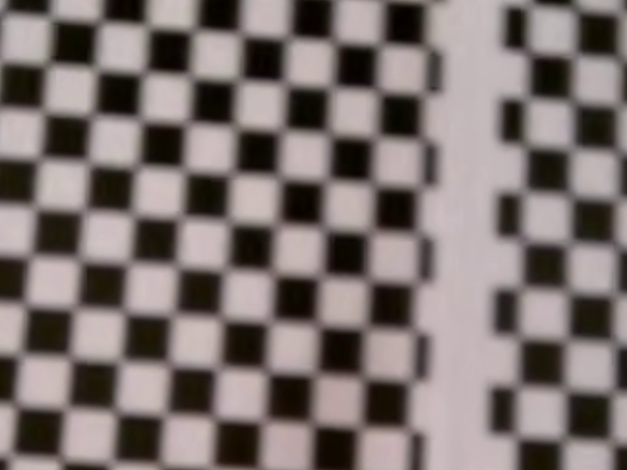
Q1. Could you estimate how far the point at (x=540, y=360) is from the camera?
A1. The depth is 9.5 cm.

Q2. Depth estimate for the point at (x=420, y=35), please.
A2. Somewhere near 9.5 cm.

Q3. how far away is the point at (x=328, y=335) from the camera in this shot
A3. Around 9.5 cm.

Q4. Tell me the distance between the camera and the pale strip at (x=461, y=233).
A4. Close to 9.5 cm.

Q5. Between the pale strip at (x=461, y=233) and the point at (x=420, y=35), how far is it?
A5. I get 2.9 cm.

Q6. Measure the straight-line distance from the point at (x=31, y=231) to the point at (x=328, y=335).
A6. It's about 4.3 cm.

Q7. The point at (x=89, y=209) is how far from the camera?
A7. The camera is 9.4 cm from the point at (x=89, y=209).

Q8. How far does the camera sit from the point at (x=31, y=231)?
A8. It's 9.4 cm away.

